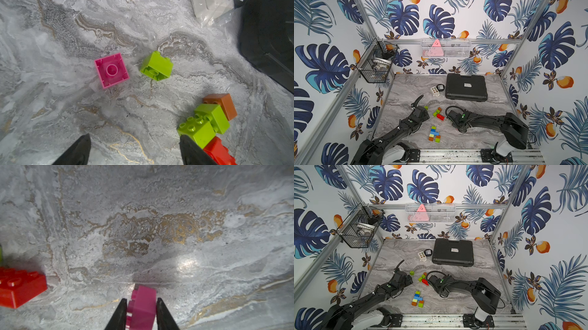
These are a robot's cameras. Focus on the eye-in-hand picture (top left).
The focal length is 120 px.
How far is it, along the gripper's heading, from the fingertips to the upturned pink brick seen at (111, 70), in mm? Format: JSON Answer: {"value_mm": 67}
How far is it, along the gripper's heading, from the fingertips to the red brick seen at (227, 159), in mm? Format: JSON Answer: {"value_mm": 27}
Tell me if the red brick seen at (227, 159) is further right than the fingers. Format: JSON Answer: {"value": true}
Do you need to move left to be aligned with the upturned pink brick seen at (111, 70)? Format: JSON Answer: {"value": true}
